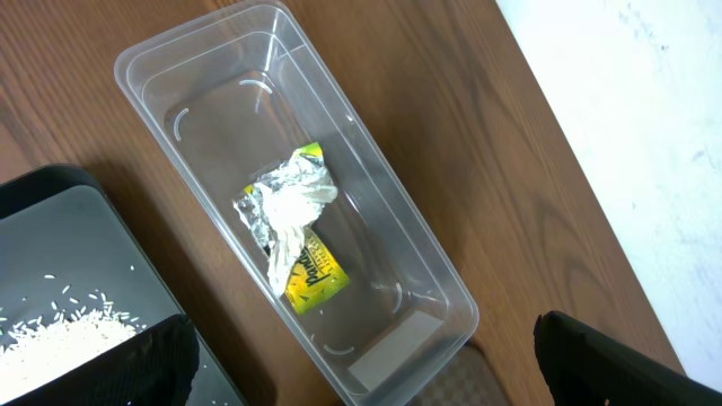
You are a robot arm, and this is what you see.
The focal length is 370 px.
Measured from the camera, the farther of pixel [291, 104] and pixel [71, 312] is pixel [291, 104].
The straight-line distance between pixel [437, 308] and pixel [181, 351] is 11.6 in.
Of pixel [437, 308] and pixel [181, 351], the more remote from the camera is pixel [437, 308].
